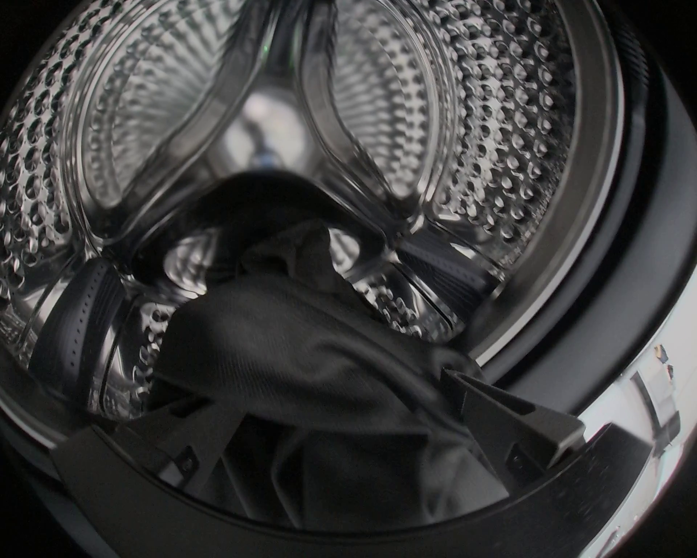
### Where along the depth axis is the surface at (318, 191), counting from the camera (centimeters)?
Close to 19.8 centimeters.

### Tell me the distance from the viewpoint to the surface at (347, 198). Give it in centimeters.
Around 22.6 centimeters.

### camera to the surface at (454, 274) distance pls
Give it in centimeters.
20.4 centimeters, roughly.

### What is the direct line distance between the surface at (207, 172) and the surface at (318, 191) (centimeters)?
Roughly 11.7 centimeters.

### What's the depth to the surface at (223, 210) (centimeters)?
Depth: 16.7 centimeters.

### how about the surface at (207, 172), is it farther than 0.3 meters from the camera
no

